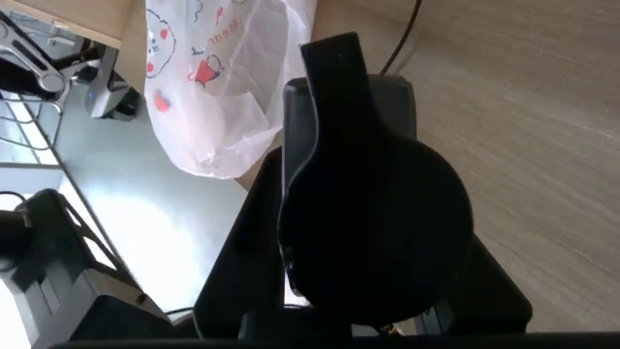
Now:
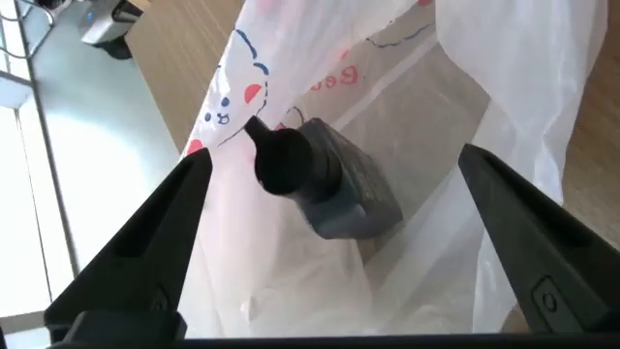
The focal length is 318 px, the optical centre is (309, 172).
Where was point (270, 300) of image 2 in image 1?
[218, 143]
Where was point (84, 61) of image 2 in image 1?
[97, 132]
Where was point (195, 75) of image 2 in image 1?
hidden
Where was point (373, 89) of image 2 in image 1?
[244, 27]
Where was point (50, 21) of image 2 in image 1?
[59, 111]
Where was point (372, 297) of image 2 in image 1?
[264, 121]
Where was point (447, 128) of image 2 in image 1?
[278, 29]
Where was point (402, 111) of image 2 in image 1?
[259, 32]
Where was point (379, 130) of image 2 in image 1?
[253, 46]
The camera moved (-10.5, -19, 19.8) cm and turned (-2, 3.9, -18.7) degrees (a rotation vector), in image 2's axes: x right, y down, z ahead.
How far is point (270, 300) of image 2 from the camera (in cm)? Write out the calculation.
In image 1: (218, 143)
Lens distortion: small
With the camera's turn undone = (218, 143) rotated by (2, -3.9, 18.7) degrees = (210, 99)
Parallax in y = 99 - 300 = -201 px
Pixels from centre = 99 - 172 = -73 px
Depth = (focal length * move down - pixels from centre * move ahead) / parallax = (318 * (-19) - (-73) * 19.8) / (-201) = (-6042 - (-1445.4)) / (-201) = -4596.6 / (-201) = 22.9 cm
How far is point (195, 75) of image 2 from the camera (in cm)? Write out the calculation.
In image 1: hidden, so can't triangulate
Depth by eye ≈ 38.4 cm
